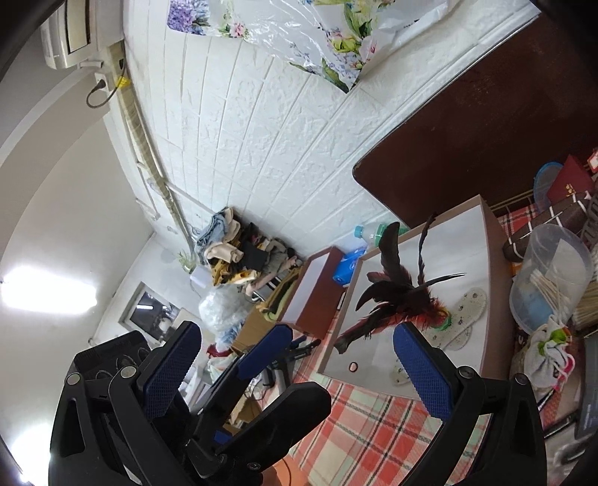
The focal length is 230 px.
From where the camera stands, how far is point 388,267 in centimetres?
31.5

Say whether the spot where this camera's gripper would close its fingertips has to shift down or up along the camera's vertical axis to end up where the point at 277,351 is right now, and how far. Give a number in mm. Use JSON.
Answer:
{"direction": "down", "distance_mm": 40}

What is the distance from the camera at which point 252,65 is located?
1.033 feet

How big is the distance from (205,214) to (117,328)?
185.3 centimetres

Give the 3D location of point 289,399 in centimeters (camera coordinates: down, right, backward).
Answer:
(4.8, -0.3, -6.7)

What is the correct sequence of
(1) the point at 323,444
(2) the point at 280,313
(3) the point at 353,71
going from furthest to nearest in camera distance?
1. (2) the point at 280,313
2. (1) the point at 323,444
3. (3) the point at 353,71

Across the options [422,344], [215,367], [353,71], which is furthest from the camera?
[215,367]

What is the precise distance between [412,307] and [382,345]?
7.20 inches

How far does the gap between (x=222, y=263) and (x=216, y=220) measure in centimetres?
16.6

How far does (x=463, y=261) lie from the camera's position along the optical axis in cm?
33.8

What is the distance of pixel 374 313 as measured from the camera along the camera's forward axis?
0.300 m

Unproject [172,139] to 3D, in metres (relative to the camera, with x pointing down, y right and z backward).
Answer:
(-0.389, -0.419, -0.617)

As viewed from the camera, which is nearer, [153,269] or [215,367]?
[215,367]

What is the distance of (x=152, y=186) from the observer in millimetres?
1050

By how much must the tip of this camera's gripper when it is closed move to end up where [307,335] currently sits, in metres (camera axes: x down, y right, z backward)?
(0.224, 0.031, -0.598)

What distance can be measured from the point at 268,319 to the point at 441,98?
94.2 cm

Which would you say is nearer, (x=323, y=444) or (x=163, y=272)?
(x=323, y=444)

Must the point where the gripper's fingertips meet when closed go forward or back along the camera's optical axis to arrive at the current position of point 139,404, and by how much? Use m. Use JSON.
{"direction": "back", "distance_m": 0.082}

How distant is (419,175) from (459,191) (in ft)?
0.269

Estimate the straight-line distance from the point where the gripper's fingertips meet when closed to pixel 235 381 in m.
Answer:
0.078

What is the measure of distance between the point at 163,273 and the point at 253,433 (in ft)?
8.005

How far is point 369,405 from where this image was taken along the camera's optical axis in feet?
1.163

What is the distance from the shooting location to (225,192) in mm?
771

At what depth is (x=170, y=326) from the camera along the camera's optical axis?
2018 mm

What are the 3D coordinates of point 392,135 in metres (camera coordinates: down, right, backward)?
(-0.197, 0.155, -0.318)

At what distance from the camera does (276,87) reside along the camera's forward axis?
345 millimetres

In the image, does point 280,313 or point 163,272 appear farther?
point 163,272
